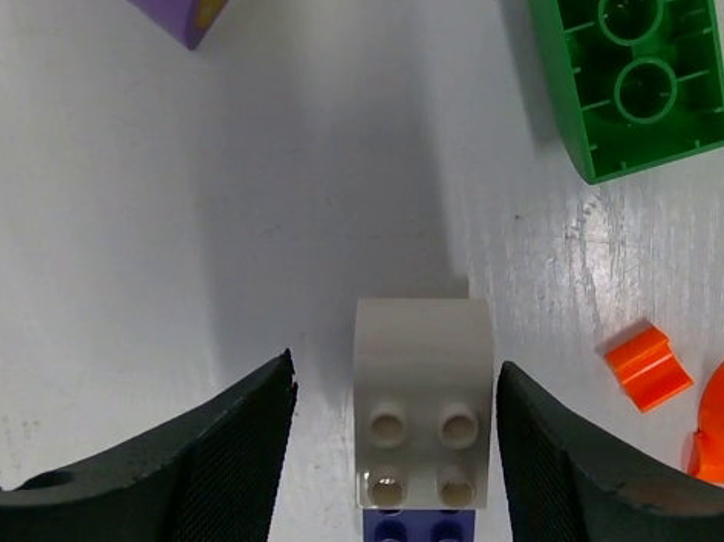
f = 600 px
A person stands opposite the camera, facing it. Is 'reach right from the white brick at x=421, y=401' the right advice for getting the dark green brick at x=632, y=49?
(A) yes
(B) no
B
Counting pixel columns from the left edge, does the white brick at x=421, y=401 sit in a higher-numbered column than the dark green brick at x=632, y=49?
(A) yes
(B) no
B
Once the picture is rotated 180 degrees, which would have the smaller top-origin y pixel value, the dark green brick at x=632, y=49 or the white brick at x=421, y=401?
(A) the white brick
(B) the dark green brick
A
